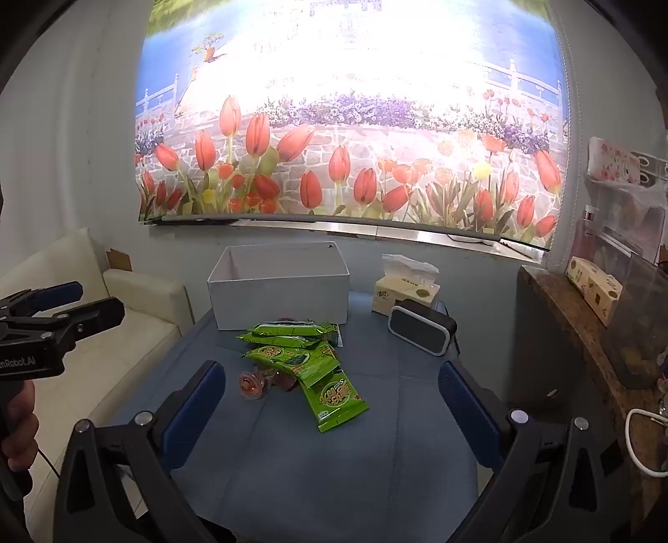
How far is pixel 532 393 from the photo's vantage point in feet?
2.733

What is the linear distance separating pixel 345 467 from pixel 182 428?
0.296 metres

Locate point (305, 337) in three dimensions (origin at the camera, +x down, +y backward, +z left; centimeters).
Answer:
(8.6, -44.2, 4.2)

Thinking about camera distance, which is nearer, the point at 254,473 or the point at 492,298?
the point at 254,473

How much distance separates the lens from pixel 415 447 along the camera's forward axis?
0.302m

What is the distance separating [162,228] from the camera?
86.1cm

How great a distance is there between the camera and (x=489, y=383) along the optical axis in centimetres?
85.3

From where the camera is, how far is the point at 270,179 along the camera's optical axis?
2.144 ft

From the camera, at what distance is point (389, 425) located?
33.8cm

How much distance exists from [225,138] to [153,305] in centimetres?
77.0

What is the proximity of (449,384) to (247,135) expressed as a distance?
29.57 inches

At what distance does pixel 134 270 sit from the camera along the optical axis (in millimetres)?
1021

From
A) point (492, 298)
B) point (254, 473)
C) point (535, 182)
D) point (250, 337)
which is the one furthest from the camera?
point (492, 298)

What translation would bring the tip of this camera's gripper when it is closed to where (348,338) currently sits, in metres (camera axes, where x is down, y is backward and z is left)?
(0.065, -0.388, -0.038)

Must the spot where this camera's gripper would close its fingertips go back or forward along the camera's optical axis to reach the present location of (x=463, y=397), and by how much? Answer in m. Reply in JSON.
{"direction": "back", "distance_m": 0.048}

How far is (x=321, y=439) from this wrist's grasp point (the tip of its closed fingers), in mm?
261

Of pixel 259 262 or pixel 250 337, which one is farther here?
pixel 259 262

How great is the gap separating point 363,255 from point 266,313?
1.143 feet

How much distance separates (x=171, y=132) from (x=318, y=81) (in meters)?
0.513

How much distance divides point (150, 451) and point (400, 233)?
2.455 ft

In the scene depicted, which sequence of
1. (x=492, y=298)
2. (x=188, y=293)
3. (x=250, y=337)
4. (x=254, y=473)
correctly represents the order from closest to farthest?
(x=254, y=473) < (x=250, y=337) < (x=492, y=298) < (x=188, y=293)

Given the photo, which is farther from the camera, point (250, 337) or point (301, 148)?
point (301, 148)

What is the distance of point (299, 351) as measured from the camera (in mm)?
405

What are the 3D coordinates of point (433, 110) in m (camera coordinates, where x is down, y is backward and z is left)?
(-0.437, -0.480, -0.255)

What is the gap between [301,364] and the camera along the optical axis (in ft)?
1.184

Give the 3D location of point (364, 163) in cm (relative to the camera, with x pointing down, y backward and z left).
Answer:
(-31.4, -58.7, -8.7)

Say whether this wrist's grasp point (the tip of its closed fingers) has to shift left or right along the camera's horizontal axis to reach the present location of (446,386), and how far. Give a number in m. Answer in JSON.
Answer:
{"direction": "right", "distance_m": 0.049}
